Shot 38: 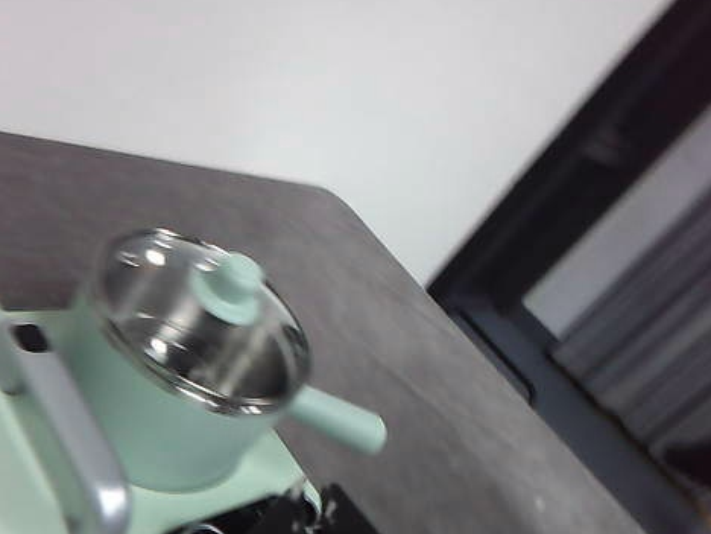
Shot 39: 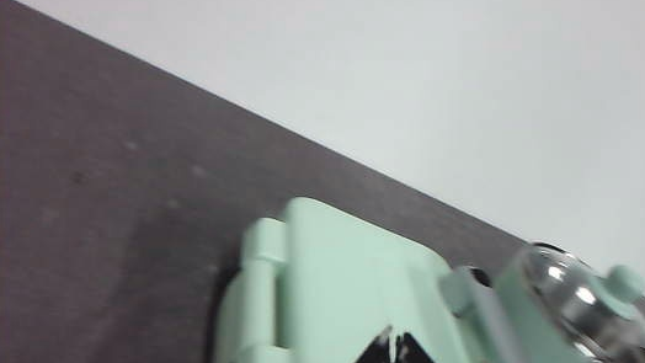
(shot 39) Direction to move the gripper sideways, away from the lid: left.
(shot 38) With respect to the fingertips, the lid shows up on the left side of the frame.
